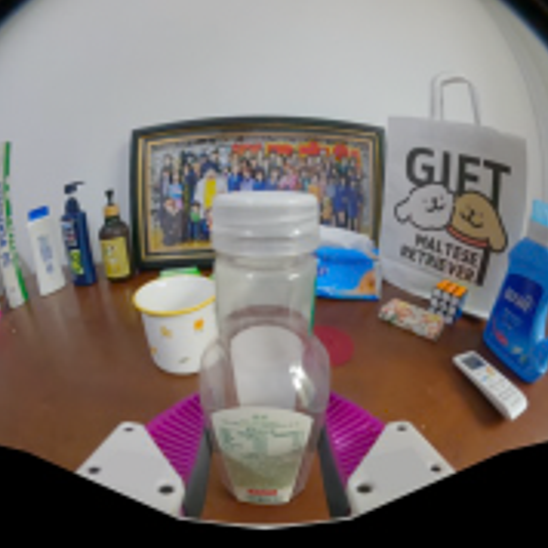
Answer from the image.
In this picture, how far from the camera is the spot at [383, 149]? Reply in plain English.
Estimated at 21.9 inches.
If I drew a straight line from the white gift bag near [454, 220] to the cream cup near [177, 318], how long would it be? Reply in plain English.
17.8 inches
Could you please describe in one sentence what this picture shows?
A gripper holds or surrounds a clear plastic bottle with a white lid above a brown table, with a mug, several bottles, a framed group photo, a gift bag, a remote control and other items behind it.
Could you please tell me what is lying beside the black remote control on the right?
The remote is white; a blue bottle.
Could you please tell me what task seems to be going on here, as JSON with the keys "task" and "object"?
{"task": "grasping or holding an object with a gripper", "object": "clear plastic bottle with a white lid"}
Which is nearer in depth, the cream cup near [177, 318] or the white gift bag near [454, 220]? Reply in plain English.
The cream cup is the nearer one.
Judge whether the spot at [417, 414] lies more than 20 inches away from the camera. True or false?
False.
